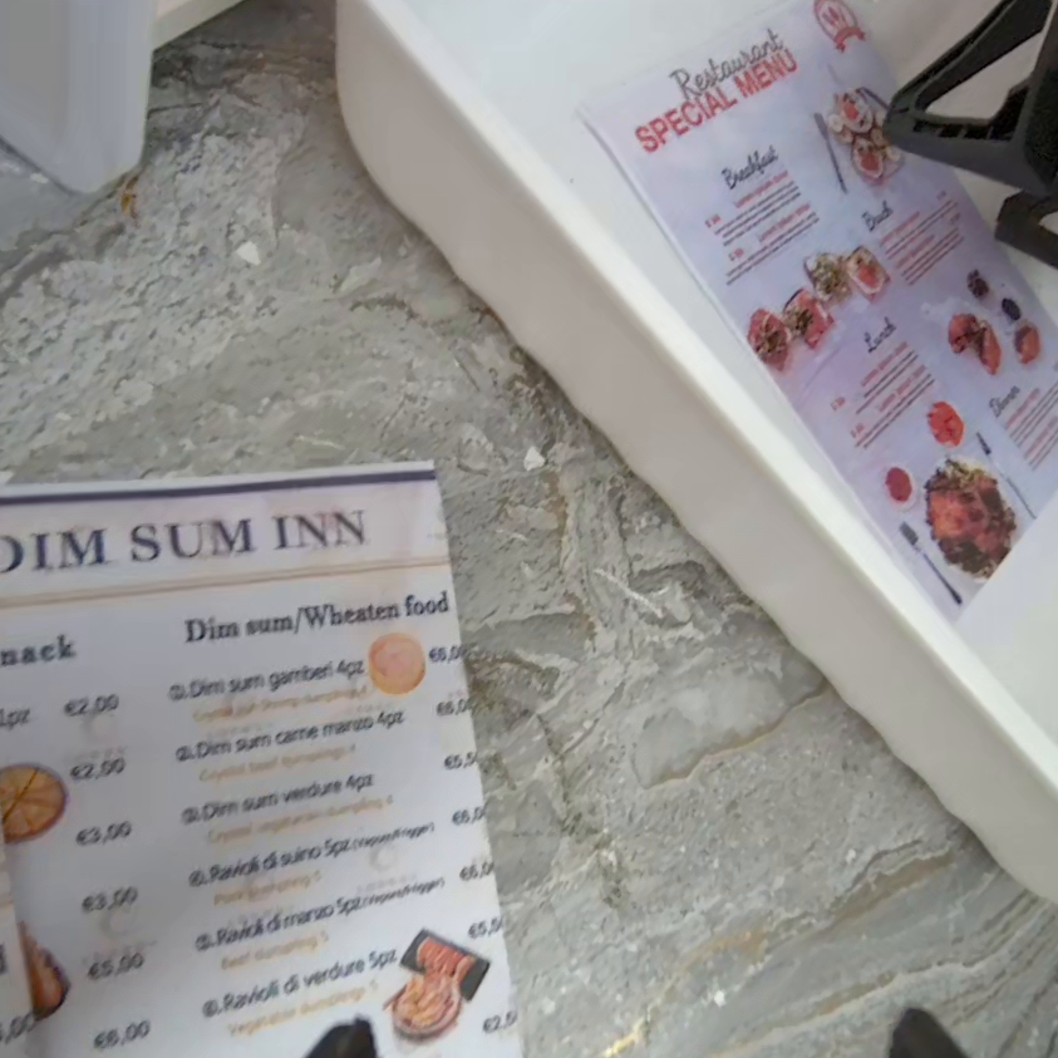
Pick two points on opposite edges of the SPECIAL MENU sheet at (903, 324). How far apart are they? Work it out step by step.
Physical span ≈ 19.2 cm
Edges: (705, 45), (1040, 516)
Span in pixels = √((1040 - 705)² + (516 - 45)²) = 578 px
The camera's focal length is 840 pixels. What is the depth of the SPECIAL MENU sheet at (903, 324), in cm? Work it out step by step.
Distance = focal length × physical span / span in pixels = 840 × 19.2 / 578 = 27.9 cm
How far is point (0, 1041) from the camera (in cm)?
15.8
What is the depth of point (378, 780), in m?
0.196
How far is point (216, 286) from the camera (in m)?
0.206
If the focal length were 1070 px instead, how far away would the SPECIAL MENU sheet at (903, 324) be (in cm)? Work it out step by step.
Distance = focal length × physical span / span in pixels = 1070 × 19.2 / 578 = 35.5 cm
